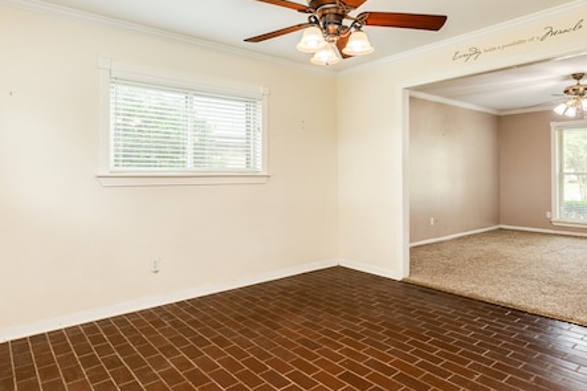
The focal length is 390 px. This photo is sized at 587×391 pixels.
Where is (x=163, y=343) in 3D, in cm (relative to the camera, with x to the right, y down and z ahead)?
(-98, 111, 311)

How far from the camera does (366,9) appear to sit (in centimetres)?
331

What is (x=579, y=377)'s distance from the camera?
98.8 inches

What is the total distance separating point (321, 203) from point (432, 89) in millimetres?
2797

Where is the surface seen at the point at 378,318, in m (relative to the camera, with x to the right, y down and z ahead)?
(0.75, 1.07, 3.54)

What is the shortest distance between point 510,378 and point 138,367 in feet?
7.87

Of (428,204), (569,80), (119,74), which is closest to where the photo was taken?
(119,74)

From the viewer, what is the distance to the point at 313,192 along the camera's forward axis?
5216 mm

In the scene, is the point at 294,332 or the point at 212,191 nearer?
the point at 294,332

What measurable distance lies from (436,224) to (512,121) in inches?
129

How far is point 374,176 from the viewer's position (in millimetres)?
4994

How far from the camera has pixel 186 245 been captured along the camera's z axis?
4145 millimetres

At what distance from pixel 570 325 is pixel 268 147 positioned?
339cm

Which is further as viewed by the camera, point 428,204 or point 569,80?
point 428,204

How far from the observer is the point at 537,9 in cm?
325

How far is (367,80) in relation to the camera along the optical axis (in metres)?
4.98

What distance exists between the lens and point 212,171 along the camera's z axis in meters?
4.29

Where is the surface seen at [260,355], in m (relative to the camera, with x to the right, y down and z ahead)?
(-0.23, 1.12, 2.88)

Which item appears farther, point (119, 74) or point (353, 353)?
point (119, 74)

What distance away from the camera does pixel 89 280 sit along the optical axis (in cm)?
359

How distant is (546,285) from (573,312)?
0.86 m

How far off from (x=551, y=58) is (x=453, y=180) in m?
4.29

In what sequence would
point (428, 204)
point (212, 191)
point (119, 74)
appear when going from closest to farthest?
1. point (119, 74)
2. point (212, 191)
3. point (428, 204)
